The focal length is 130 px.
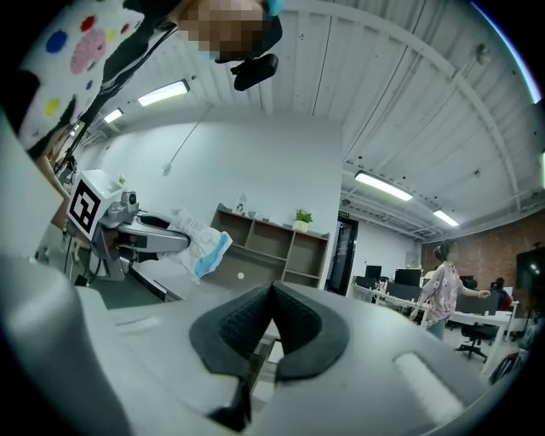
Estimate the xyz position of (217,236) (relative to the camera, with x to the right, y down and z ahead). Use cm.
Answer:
(-8.3, 2.9, 18.6)

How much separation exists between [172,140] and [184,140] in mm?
270

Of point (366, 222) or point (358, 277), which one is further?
point (366, 222)

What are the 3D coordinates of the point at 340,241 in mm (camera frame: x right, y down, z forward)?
(2338, 828, 4103)

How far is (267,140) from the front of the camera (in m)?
1.297

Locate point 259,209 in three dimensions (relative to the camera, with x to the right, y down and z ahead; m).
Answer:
(-0.110, -0.071, 1.083)

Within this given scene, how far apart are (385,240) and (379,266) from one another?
1532 millimetres

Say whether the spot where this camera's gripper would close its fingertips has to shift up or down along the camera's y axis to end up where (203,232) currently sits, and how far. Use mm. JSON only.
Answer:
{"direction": "up", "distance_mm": 30}

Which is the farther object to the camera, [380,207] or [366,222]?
[366,222]

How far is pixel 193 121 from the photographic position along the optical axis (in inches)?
58.69

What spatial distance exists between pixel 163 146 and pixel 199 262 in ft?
7.072

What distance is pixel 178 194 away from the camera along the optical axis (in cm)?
115.6

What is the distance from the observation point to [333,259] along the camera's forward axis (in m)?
4.055

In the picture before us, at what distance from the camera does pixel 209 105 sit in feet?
5.095

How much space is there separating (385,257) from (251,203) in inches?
177.44

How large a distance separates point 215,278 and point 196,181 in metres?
0.946

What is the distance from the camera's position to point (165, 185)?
1197mm

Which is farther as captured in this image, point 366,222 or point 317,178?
point 366,222

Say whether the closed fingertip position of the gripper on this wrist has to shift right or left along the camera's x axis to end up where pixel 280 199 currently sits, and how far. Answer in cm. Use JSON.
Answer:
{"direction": "right", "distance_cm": 7.9}

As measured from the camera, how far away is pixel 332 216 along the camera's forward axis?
1053 mm

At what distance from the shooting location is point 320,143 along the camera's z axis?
1.281 m

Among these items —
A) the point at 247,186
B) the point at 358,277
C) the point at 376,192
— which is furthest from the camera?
the point at 358,277

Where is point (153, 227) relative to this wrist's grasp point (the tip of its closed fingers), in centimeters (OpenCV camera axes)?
(-16.2, -3.8, 3.9)

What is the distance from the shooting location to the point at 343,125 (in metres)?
1.416

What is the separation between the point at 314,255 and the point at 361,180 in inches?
61.27

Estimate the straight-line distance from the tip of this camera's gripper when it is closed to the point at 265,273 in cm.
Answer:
92.2

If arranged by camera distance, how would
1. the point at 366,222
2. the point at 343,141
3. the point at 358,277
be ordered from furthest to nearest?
1. the point at 366,222
2. the point at 358,277
3. the point at 343,141
